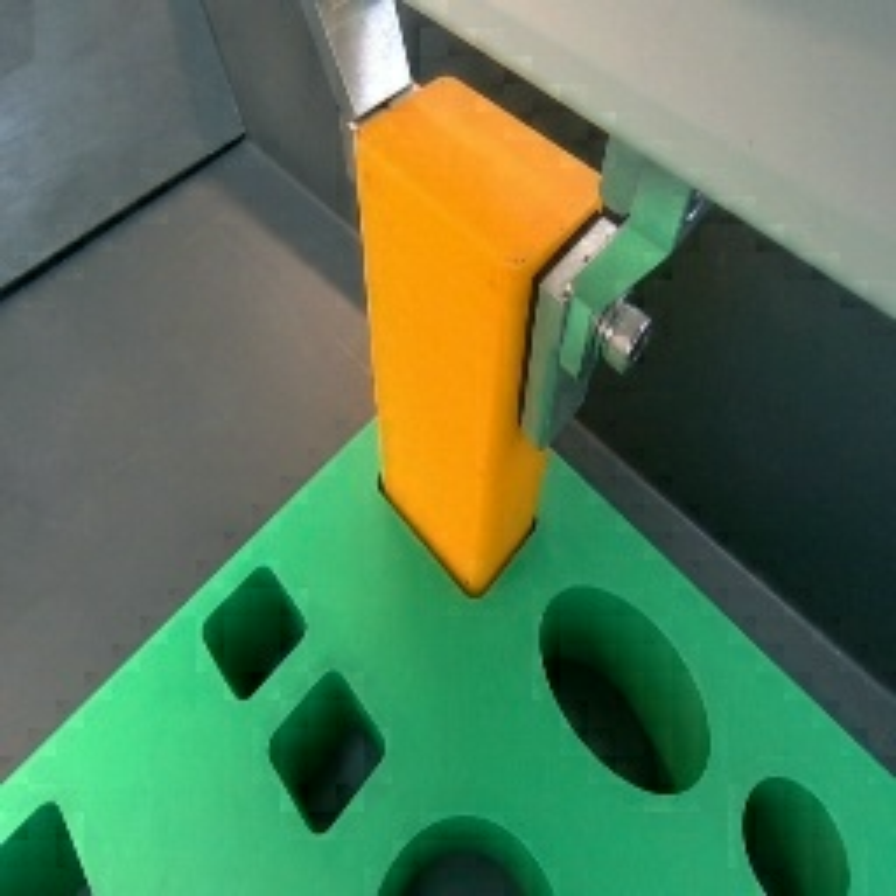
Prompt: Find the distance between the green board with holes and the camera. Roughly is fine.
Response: 0.18 meters

